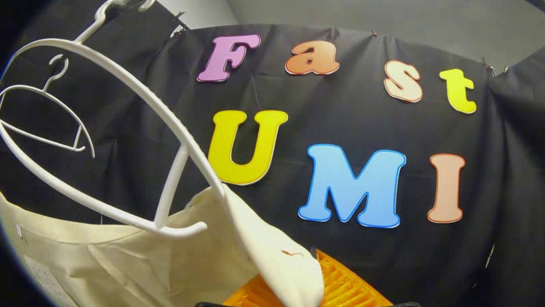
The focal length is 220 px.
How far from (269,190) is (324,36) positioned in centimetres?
81.1

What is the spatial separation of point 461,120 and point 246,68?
94.0 centimetres

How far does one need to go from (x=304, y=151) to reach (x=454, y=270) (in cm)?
79.3

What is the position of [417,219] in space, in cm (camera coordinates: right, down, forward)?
(46.9, 25.1, 55.7)

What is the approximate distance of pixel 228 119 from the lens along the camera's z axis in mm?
799

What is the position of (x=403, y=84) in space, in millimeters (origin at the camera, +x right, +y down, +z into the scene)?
(512, -325, 699)

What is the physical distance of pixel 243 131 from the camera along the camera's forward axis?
0.770 meters

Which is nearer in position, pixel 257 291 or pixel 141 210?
pixel 257 291

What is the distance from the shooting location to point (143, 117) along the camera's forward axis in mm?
869

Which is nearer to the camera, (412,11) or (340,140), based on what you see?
(340,140)

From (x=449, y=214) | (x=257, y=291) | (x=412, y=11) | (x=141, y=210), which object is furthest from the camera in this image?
(x=412, y=11)

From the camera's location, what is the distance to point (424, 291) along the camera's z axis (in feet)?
1.594

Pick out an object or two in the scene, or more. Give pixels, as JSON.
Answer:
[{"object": "hanger", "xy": [177, 129]}]

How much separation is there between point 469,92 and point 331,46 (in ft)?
2.237

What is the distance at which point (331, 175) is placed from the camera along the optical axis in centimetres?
66.2

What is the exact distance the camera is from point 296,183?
67.9 cm

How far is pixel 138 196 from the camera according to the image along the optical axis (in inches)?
30.38

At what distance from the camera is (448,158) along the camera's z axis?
22.67 inches
